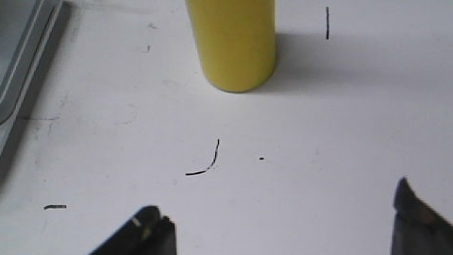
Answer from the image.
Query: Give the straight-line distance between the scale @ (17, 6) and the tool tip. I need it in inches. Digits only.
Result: 14.0
